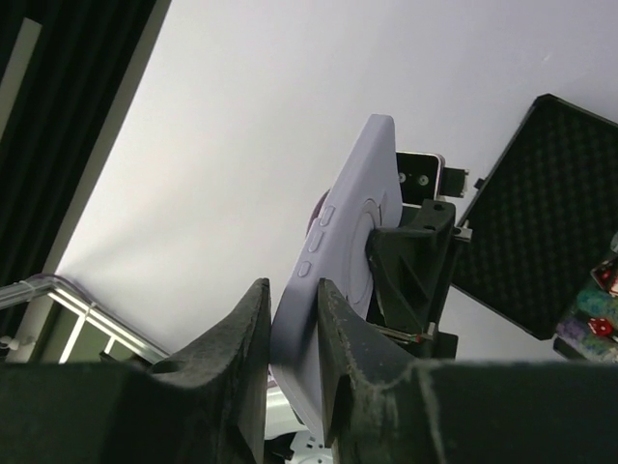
Prompt: Compute the depth of point (345, 96) in camera coordinates. (Unit: m) Number only.
Response: 0.745

Prompt: camera to point (323, 328) distance pls
(Unit: m) Number only.
Response: 0.110

Prompt: How far away from the viewer does point (224, 206) sit? (Unit: m) Number only.
Response: 0.814

